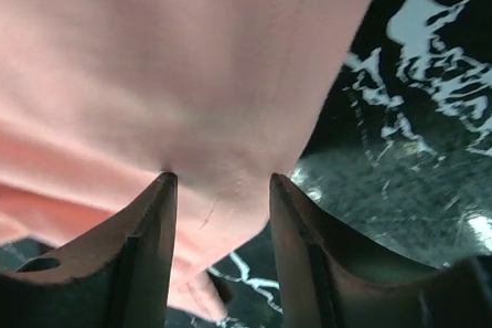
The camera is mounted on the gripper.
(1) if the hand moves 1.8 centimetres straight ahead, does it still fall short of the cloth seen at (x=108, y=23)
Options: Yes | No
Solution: Yes
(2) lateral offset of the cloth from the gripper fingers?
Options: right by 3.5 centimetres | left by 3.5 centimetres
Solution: left by 3.5 centimetres
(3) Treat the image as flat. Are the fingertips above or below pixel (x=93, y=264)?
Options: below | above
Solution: above
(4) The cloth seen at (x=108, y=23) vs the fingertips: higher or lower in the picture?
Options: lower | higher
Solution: higher
